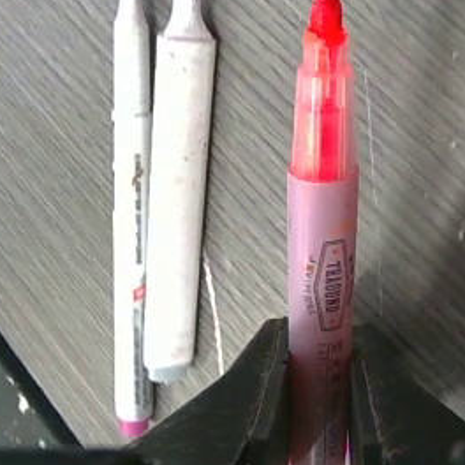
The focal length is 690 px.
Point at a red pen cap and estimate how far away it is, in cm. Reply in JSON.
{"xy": [323, 157], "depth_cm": 10.0}
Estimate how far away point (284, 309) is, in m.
0.164
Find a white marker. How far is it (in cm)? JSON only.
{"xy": [185, 44], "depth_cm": 14.7}
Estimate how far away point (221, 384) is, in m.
0.105
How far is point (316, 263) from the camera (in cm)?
10.9
